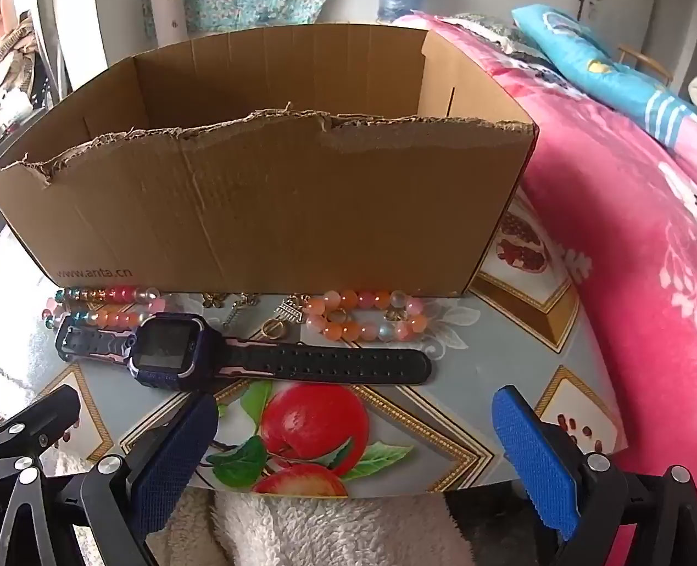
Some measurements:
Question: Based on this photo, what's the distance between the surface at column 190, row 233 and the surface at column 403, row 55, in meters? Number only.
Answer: 0.261

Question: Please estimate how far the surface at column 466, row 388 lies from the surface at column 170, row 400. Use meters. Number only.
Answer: 0.157

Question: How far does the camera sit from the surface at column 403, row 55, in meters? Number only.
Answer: 0.269

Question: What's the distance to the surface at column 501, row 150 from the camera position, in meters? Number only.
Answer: 0.117

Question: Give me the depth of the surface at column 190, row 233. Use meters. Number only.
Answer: 0.155

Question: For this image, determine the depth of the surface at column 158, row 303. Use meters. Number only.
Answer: 0.186

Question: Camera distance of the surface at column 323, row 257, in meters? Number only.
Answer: 0.170

